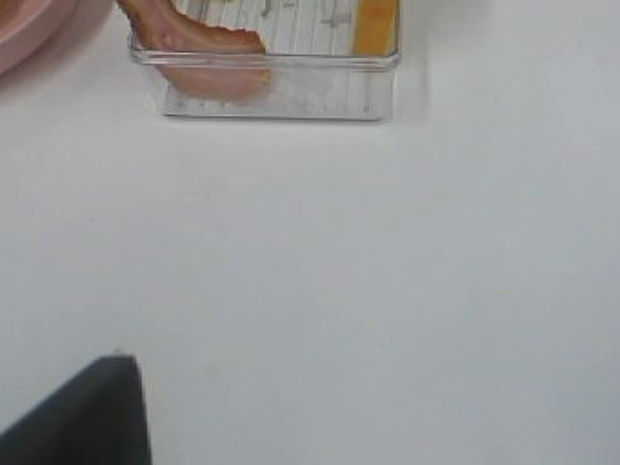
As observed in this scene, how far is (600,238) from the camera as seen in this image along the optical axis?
0.42 m

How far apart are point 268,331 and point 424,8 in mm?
226

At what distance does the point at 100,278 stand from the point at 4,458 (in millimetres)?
332

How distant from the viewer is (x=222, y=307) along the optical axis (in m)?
0.41

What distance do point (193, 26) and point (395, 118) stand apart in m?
0.11

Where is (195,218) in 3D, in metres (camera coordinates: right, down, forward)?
(-0.054, -0.007, 0.438)

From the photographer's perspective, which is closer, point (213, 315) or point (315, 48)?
point (213, 315)

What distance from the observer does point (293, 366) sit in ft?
1.27

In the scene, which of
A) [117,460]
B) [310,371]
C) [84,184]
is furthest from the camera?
[84,184]

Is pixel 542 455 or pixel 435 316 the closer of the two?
pixel 542 455

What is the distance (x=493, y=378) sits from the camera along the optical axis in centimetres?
37.8

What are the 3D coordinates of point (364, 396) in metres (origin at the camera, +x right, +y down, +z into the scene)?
(0.023, 0.067, 0.378)

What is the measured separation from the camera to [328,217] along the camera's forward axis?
1.424ft

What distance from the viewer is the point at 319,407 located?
37.7 cm

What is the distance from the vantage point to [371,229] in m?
0.43

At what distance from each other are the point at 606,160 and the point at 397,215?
111mm

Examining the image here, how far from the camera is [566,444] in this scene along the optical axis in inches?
14.17

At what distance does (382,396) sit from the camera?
1.237 feet

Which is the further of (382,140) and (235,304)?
(382,140)

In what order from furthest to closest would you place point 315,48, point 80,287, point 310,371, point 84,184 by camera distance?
point 315,48 > point 84,184 > point 80,287 > point 310,371

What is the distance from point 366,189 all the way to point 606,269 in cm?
12.0

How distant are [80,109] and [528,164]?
0.762ft

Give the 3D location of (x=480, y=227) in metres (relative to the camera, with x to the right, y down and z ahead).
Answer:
(0.081, -0.002, 0.424)
